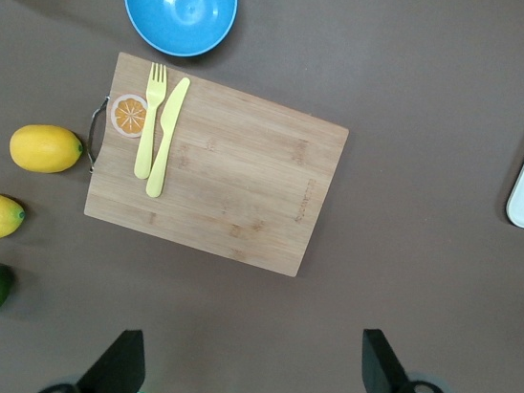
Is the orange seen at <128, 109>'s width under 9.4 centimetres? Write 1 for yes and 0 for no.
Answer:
1
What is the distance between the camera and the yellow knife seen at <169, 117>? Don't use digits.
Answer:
fifty centimetres
